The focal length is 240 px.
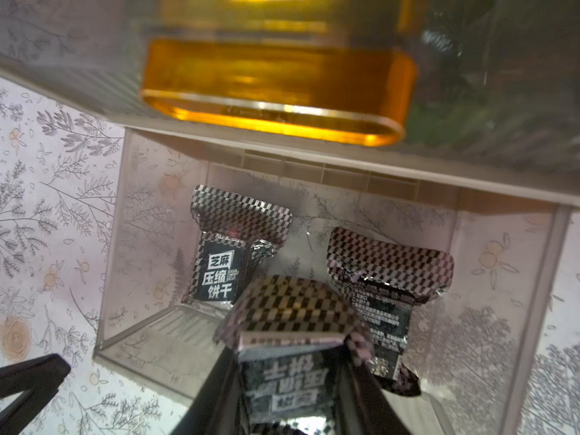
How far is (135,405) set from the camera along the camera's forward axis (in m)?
0.202

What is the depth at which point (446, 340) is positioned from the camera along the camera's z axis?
6.13 inches

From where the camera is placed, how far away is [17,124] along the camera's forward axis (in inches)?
9.56

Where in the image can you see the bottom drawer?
[140,331]

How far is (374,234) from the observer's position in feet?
0.546

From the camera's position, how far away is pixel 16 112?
244 millimetres

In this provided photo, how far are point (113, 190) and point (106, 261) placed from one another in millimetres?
59

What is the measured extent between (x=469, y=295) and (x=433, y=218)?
0.160 feet

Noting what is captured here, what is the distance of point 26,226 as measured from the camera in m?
0.235

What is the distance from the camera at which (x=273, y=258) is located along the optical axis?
0.181m

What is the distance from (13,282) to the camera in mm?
236

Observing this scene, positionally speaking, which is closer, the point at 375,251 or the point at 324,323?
the point at 324,323

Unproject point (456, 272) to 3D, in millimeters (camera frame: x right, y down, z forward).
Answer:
(106, 32, 156)

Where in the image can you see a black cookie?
[284, 308]

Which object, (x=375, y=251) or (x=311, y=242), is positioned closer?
(x=375, y=251)

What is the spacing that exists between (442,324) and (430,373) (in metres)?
0.030

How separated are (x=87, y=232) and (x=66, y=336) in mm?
89

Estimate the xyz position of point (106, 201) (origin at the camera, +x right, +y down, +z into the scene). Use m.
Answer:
(-0.164, -0.014, 0.216)

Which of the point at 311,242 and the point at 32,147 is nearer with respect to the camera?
the point at 311,242
